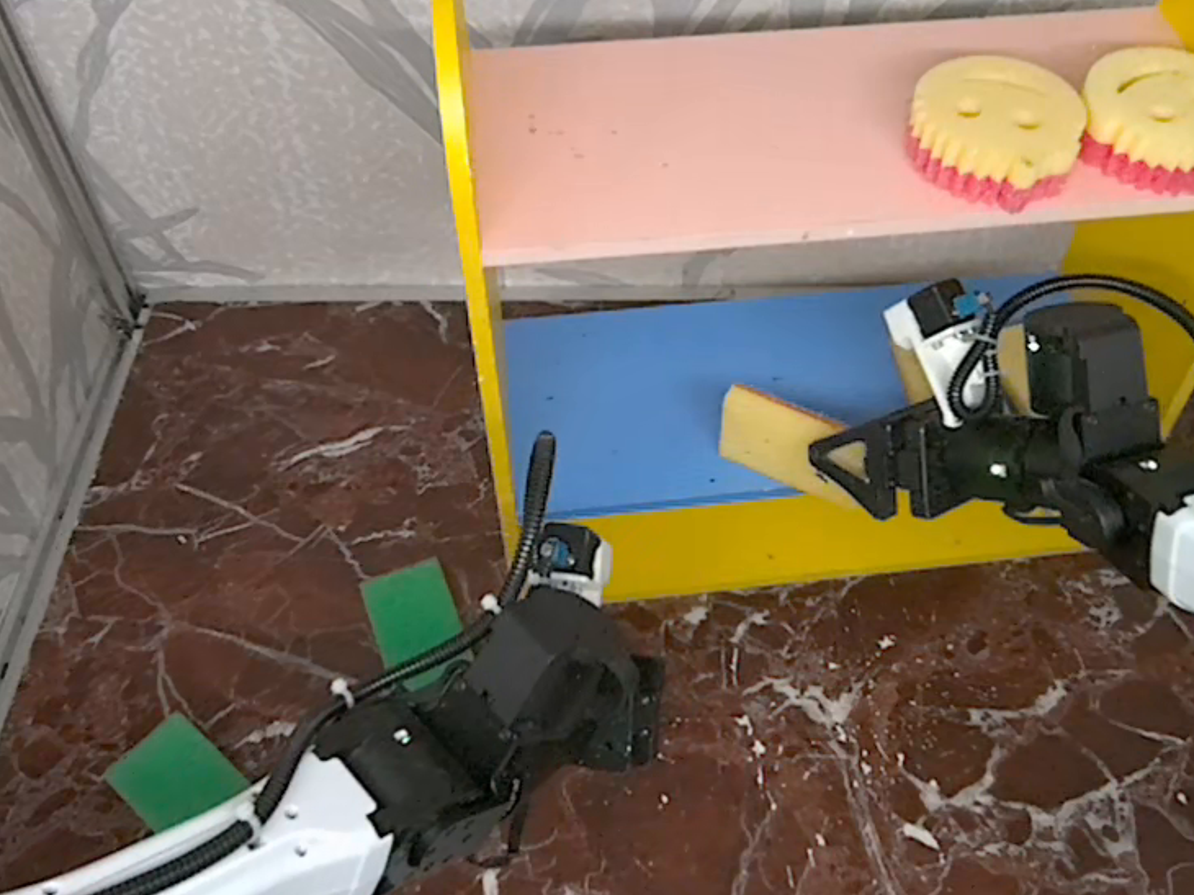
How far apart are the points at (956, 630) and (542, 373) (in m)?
0.40
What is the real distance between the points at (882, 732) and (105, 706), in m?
0.61
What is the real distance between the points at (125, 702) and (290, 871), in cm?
51.0
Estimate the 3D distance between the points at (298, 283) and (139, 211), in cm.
16.9
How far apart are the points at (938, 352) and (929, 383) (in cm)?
2.2
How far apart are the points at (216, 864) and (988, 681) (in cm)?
65.5
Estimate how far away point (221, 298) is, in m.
1.25
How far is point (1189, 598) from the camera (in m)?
0.62
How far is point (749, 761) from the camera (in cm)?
92.2
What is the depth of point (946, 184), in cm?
72.2
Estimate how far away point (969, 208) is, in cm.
72.1
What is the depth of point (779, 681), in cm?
96.9
